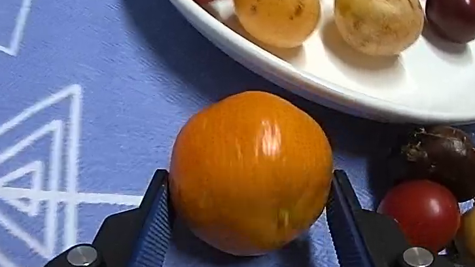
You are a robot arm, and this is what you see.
> Turning the camera which way, right or left, would fail to move the white plate located at x=433, y=82 toward the centre of the frame?
left
> If you faced the camera, which of your ears, right or left, would be nearer to the red fruit located at x=426, y=209?
left
> Claim one: the red fruit located at x=426, y=209 sits left of the orange located at x=251, y=165. Claim two: the red fruit located at x=426, y=209 sits right of the orange located at x=251, y=165. Which claim is true, the second claim or the first claim?
the second claim
> If the screen darkens row by row starting at the top, which of the red fruit located at x=426, y=209 or the orange located at x=251, y=165 goes dark first?
the orange
